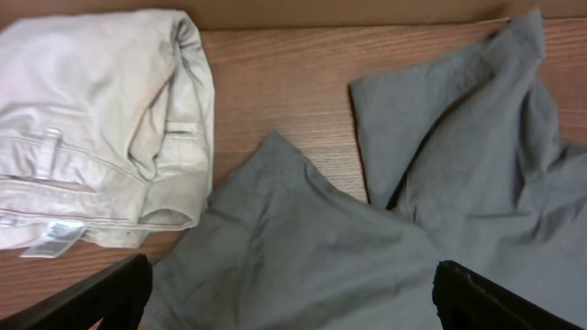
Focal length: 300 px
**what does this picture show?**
it shows a folded whitish cloth and some rumpled grey-green fabric lying on a brown wooden surface, with dark gripper tips at the bottom edge.

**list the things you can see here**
pale folded cloth, grey-green cloth, wooden surface, gripper tips

**Is the point at pixel x=92, y=119 right of the gripper or left of it?**
Left.

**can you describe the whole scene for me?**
a brown wooden surface is seen from above, with a pale folded cloth with stripes along its edge on the left. a dull grey-green cloth is spread loosely across the middle and right. two dark gripper tips poke in at the bottom corners.

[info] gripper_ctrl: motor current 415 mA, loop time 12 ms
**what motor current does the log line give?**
415 mA

